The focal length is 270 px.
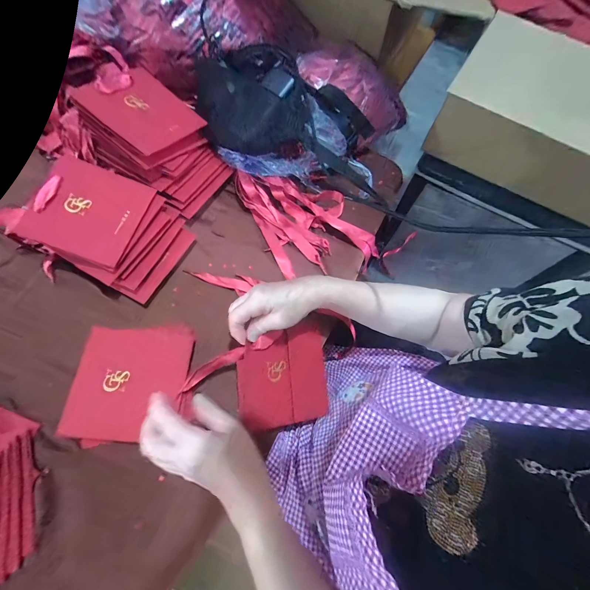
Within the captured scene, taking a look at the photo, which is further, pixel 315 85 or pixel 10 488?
pixel 315 85

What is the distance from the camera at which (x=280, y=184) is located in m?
0.488

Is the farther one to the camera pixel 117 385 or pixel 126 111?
pixel 126 111

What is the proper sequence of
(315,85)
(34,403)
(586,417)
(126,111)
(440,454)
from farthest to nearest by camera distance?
(315,85), (126,111), (34,403), (440,454), (586,417)

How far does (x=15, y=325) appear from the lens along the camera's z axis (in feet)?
1.343

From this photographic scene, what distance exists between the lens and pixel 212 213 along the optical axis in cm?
49.7

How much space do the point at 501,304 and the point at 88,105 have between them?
0.610 m

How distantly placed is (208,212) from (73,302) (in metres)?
0.258

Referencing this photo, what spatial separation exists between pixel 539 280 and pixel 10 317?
3.795ft

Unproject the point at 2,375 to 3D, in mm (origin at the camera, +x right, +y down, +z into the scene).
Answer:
(-409, 112, 381)

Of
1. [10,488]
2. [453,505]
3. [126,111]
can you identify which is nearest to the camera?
[453,505]

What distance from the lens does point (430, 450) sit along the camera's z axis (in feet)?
0.776

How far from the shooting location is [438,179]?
65.6cm

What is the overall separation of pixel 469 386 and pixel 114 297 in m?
0.494

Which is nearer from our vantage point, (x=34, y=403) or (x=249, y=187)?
(x=34, y=403)

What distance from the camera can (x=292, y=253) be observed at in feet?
1.571

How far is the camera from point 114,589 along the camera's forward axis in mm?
329

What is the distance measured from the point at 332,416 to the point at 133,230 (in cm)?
41.3

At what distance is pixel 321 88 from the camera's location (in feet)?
1.530

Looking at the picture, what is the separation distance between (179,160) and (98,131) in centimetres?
12.1

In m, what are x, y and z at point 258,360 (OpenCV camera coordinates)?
(-0.050, 0.091, 0.377)

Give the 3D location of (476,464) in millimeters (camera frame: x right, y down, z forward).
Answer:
(137, 128, 206)

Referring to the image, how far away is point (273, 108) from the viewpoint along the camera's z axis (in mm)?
457
